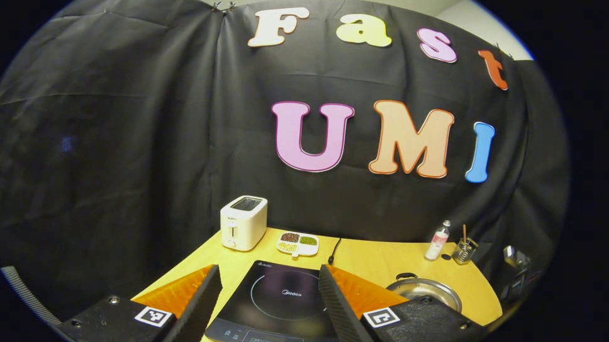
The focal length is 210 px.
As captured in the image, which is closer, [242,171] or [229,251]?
[229,251]

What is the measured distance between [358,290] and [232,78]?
0.936 meters

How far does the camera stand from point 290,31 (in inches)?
27.41

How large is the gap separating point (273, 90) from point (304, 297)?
80.7 centimetres

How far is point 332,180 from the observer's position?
76.8 cm

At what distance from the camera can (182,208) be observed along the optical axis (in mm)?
715

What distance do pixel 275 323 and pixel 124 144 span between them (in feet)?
2.338

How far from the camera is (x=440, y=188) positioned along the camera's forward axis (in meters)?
0.699

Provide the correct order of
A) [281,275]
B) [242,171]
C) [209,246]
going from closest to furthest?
[281,275] < [209,246] < [242,171]

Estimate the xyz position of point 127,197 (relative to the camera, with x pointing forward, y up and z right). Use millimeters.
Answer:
(468, -97, -579)

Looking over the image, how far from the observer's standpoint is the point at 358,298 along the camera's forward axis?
3.60 inches

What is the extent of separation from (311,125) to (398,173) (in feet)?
1.296

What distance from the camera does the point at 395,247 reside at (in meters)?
0.730

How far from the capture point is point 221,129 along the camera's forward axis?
81.0 cm

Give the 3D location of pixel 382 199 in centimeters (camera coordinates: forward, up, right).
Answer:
(74.8, -12.3, 31.3)

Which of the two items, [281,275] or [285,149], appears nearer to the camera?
[281,275]

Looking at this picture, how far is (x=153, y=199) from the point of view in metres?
0.579

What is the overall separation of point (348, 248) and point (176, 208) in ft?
2.340

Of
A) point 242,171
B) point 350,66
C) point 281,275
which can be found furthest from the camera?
point 242,171

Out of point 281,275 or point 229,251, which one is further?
point 229,251

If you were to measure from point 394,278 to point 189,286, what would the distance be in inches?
25.72

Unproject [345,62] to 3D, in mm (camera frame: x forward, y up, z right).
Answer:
(684, 486, 182)

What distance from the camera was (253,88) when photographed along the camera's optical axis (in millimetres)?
763
